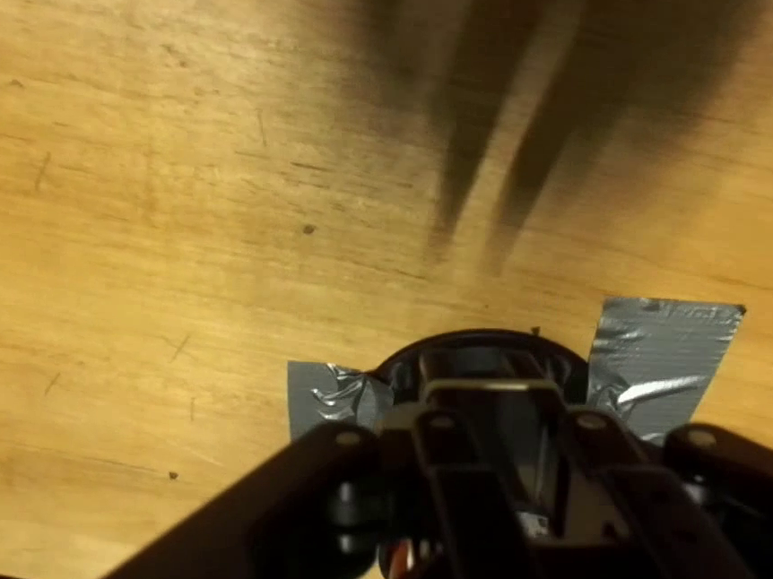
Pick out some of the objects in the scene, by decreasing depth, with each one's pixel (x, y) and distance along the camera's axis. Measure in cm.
1. silver duct tape strip: [317, 393]; 28.1 cm
2. silver duct tape strip: [652, 362]; 25.5 cm

